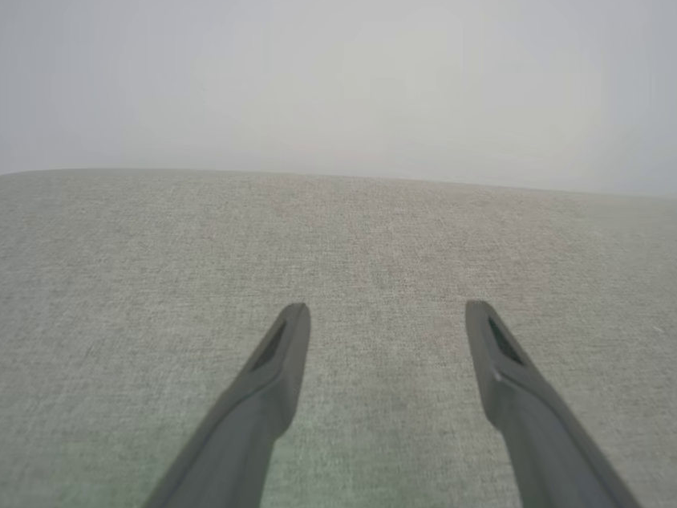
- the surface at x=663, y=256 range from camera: 22 centimeters.
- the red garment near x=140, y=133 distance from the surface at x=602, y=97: Not in the image.
